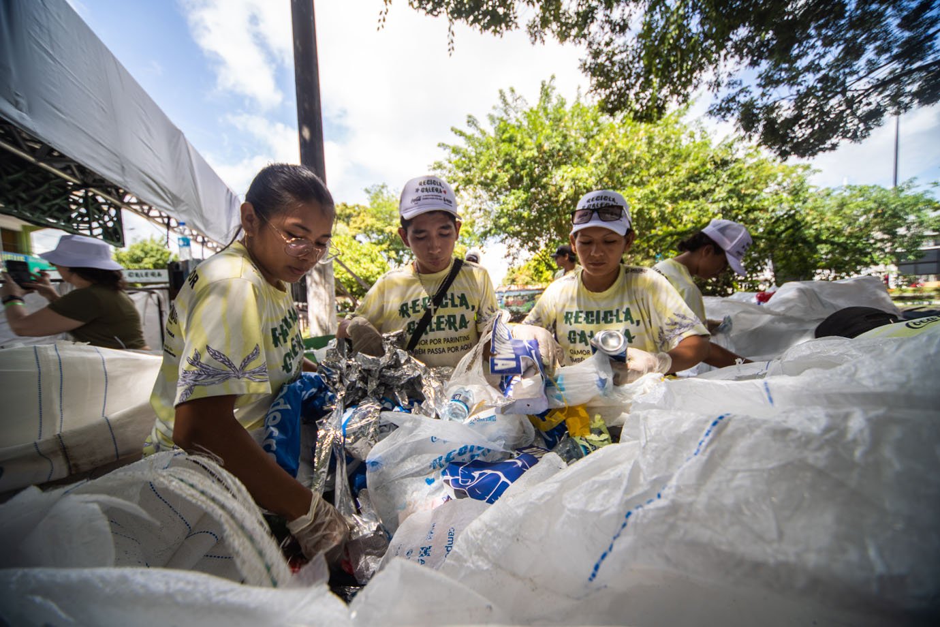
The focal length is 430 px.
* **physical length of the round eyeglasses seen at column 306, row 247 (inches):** 5.9
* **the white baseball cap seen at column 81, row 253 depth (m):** 1.506
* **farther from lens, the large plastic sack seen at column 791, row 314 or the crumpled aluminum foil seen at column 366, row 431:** large plastic sack
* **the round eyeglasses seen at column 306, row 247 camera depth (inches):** 33.1
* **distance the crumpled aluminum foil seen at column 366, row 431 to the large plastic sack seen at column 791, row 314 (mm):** 2153
